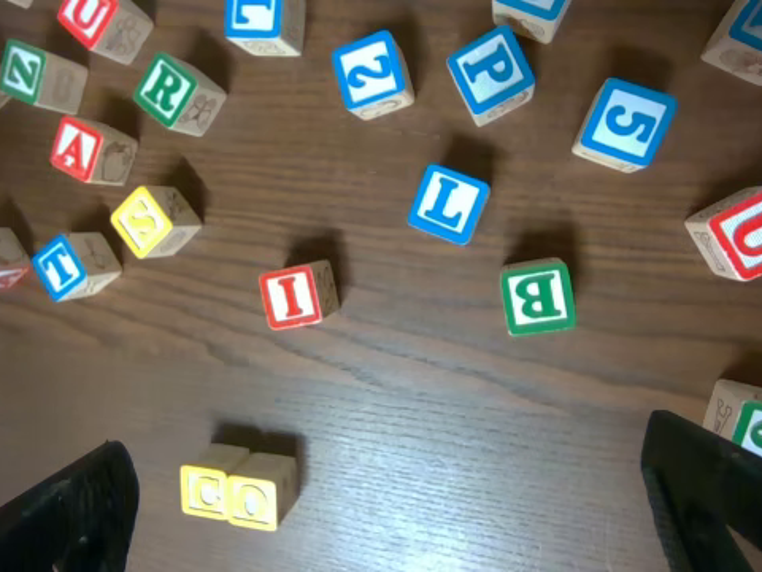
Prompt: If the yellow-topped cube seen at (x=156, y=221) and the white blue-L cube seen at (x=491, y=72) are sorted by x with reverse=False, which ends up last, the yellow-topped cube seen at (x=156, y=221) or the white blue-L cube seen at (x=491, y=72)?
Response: The white blue-L cube

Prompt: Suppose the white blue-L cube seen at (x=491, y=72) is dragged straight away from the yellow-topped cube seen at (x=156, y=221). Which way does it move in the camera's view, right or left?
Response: Right

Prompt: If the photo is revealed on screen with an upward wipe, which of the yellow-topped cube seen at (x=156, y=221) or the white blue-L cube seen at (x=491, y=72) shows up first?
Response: The yellow-topped cube

